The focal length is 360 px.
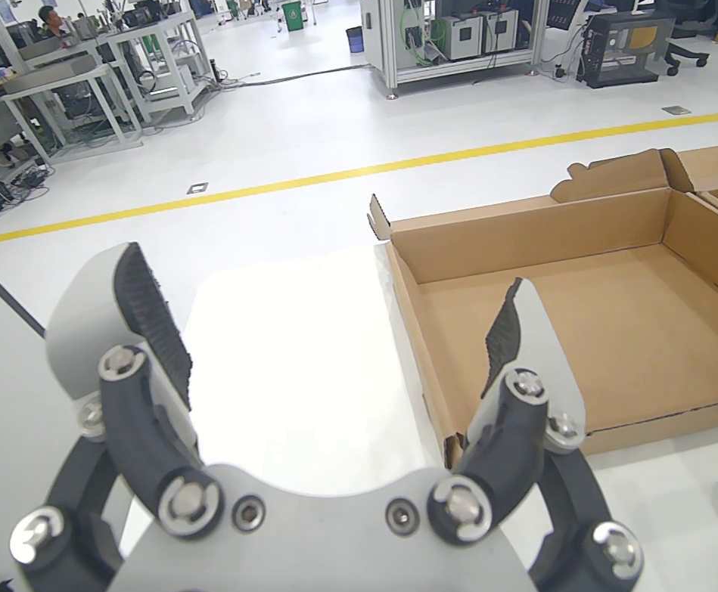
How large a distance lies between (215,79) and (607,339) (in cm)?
439.5

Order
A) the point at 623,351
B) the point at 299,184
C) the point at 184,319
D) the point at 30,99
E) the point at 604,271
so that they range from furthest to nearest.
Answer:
the point at 30,99 > the point at 299,184 > the point at 184,319 > the point at 604,271 > the point at 623,351

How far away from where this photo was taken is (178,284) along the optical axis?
5.043 feet

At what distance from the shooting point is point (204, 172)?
7.511 ft

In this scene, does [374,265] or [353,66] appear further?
[353,66]

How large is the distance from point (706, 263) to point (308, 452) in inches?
16.97

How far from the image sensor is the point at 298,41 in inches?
188.27

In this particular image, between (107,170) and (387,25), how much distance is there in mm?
2401

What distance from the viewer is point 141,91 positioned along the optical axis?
299.8cm

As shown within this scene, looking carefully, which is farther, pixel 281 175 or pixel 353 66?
pixel 353 66

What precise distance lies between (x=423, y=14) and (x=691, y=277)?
297.1 centimetres

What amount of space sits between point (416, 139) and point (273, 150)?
96.6 centimetres

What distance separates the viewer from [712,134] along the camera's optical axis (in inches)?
75.44

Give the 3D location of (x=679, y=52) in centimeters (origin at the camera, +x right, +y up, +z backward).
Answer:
(239.0, 179.0, -253.9)

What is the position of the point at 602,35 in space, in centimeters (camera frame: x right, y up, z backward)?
(162.7, 172.1, -228.5)

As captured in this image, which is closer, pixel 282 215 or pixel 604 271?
pixel 604 271

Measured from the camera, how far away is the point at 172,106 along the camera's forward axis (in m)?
3.069

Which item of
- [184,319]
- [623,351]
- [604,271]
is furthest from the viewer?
[184,319]

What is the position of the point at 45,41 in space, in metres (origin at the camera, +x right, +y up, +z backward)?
(-2.864, 2.319, -2.712)

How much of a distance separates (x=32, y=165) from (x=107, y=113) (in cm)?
94.2

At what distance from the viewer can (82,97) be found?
310.1 cm

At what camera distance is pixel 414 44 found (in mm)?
2630

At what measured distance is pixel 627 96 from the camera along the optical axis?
2320 millimetres
